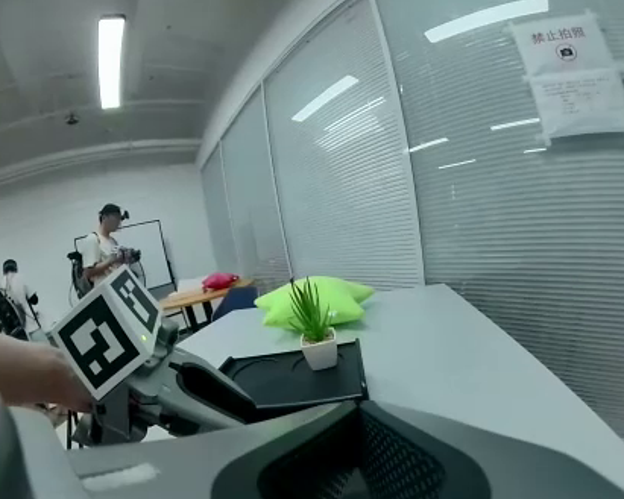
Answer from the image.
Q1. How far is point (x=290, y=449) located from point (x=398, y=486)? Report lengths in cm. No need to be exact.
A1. The distance is about 4 cm.

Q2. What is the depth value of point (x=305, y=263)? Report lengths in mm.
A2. Maybe 1600 mm.

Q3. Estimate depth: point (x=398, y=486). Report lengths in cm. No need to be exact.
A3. Maybe 5 cm.

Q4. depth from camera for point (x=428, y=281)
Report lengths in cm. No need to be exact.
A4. Close to 89 cm.

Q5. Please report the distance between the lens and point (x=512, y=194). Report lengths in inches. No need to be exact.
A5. Looks like 23 in.

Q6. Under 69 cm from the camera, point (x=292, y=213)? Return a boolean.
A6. False

